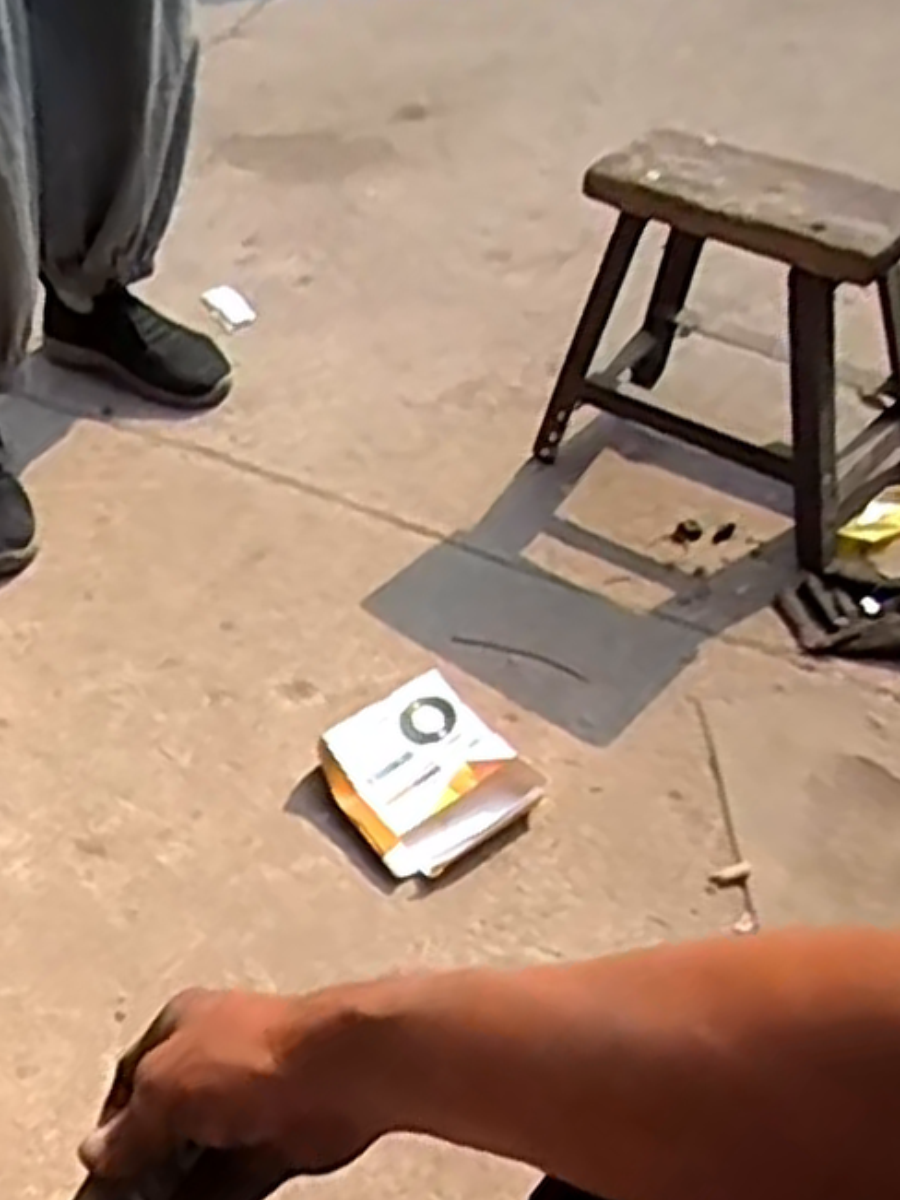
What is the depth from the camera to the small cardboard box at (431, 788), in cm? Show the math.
Edge pixels: (352, 826), (494, 730)
True size parallel to the image plane ~ 13.0 cm
Size in the image = sqrt((494 - 352)**2 + (826 - 730)**2) = 171 px
Focal length ~ 1340 px
Distance = focal length * true size / size in the image = 1340 * 13.0 / 171 = 101.9 cm
